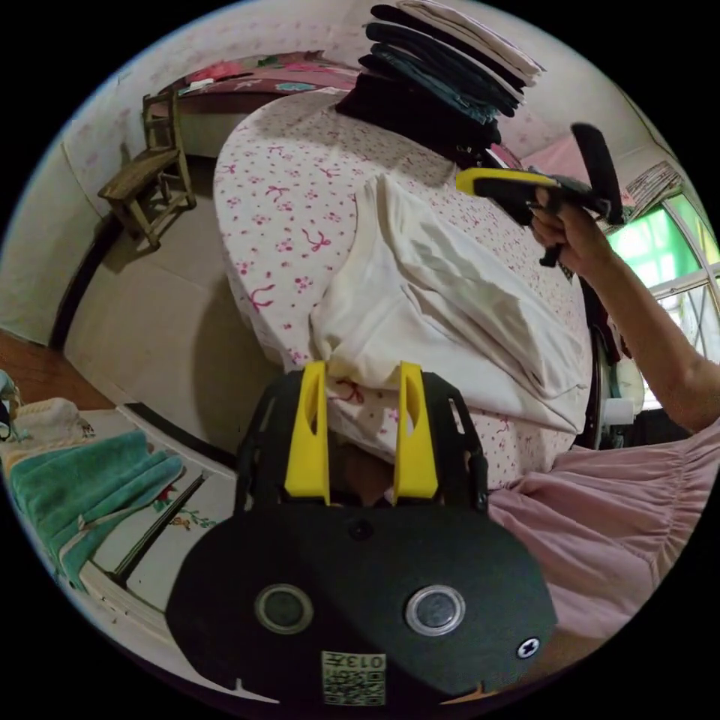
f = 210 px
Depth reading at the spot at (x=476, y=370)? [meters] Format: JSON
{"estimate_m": 0.254}
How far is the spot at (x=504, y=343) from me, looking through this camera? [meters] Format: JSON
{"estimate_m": 0.275}
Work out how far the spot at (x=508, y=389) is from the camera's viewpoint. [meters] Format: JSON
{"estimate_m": 0.266}
